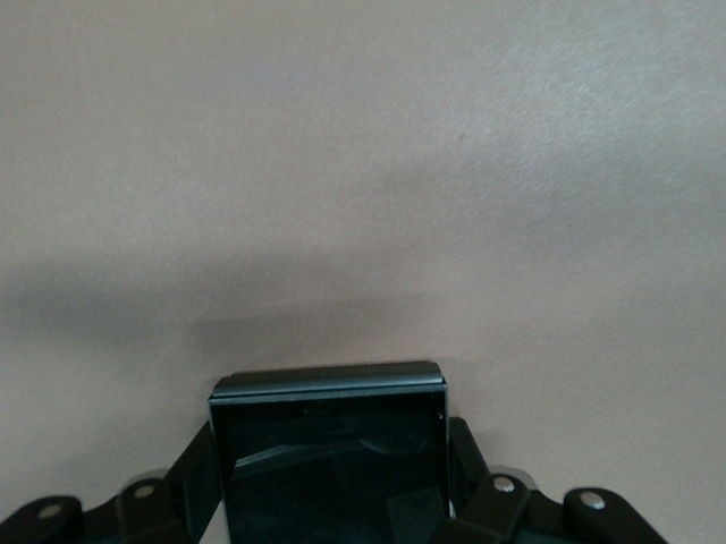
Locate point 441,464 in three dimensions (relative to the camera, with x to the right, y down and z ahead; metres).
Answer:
(0.023, 0.058, 0.132)

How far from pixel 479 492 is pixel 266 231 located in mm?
94

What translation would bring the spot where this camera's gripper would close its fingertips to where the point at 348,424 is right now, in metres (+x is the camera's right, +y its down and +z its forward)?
(0.006, -0.015, -0.034)

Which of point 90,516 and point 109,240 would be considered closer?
point 90,516

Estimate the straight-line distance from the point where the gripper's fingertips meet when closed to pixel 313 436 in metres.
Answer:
0.035

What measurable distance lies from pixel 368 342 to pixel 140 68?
10.9 centimetres

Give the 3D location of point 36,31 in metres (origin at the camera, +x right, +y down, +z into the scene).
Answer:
(-0.097, -0.071, 0.128)

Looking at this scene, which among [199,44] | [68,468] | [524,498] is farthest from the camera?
[68,468]

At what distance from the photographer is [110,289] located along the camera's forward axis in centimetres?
14.0

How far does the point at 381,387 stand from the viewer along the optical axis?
130mm

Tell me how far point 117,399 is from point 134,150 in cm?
8.2

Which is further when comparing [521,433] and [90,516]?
[521,433]

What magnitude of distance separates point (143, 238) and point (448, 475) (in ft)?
0.393

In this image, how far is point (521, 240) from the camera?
0.457ft

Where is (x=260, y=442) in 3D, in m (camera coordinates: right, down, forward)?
(-0.032, 0.051, 0.132)

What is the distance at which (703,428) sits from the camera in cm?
14.8

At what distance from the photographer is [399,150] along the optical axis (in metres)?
0.134

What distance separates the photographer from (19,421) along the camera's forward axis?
14.6cm

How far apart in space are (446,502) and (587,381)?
6.1cm

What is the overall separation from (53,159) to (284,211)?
0.238 ft

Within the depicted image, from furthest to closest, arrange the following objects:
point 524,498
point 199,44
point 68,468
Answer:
point 68,468
point 199,44
point 524,498

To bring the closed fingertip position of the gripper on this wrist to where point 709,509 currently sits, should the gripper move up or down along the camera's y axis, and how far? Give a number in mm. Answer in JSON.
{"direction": "down", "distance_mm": 23}

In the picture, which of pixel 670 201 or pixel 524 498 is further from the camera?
pixel 670 201

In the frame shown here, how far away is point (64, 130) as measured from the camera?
133 millimetres

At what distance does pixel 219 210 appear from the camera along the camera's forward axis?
136 mm

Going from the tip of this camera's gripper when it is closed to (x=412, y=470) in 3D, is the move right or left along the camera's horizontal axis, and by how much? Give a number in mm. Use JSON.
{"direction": "right", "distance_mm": 25}

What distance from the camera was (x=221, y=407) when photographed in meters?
0.131
